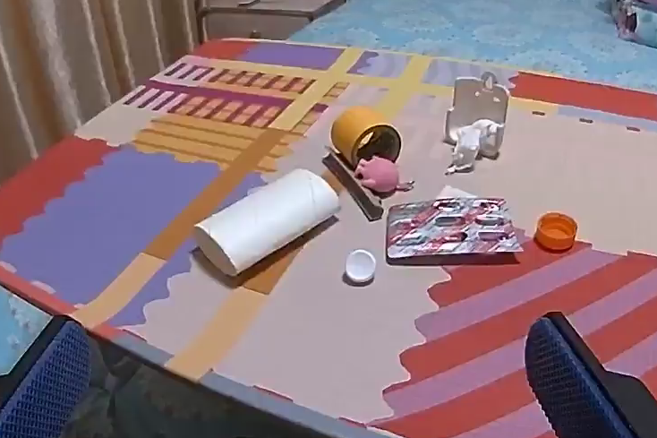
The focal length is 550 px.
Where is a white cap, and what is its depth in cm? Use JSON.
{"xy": [361, 267], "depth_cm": 36.3}
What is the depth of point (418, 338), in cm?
31.8
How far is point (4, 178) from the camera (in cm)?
149.8
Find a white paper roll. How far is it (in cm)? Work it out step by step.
Pixel: (269, 228)
Edges: (251, 192), (284, 248)
Apparent size = sqrt((284 - 251)^2 + (248 - 192)^2) = 65 px
Real size: about 4.9 cm
Distance from the camera = focal length * real size / apparent size = 550 * 4.9 / 65 = 41.5 cm
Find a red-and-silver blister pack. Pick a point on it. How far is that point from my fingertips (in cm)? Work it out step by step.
Where the fingertips would meet: at (321, 327), depth: about 12.9 cm
Red-and-silver blister pack: at (453, 231), depth: about 38.0 cm
Ahead = object depth - fingertip depth = 38.0 - 12.9 = 25.1 cm
Right of the fingertips: about 9.5 cm
Down from the fingertips: about 0.3 cm
Distance = sqrt(ahead^2 + right^2 + down^2) = sqrt(25.1^2 + 9.5^2 + 0.3^2) = 26.8 cm
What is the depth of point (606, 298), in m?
0.321
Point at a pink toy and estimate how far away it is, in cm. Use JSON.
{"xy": [379, 177], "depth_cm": 43.4}
